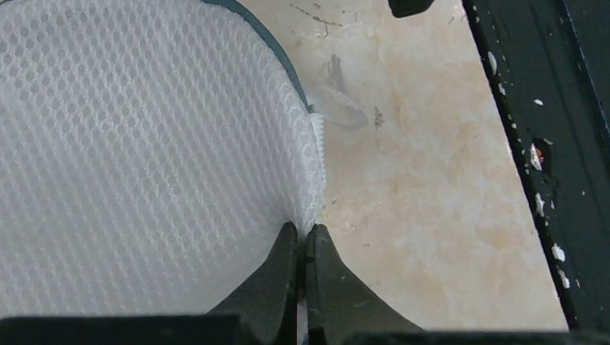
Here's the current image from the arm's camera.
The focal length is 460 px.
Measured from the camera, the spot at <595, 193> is 29.3 cm away.
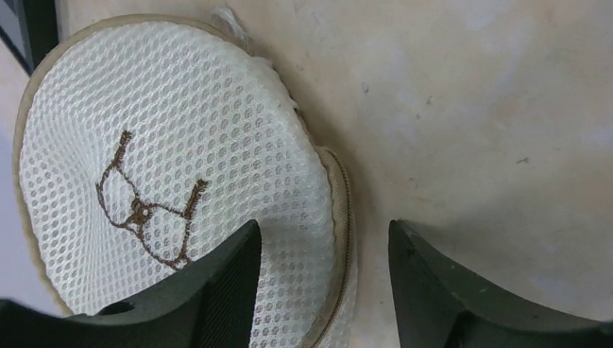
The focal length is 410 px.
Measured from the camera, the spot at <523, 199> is 10.9 cm away.
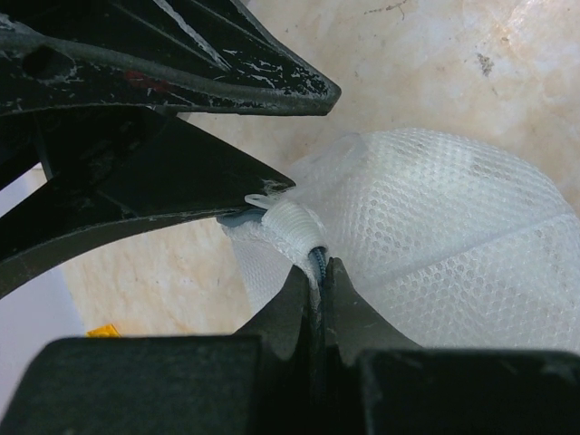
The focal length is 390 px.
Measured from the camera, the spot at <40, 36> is 8.5 cm away.
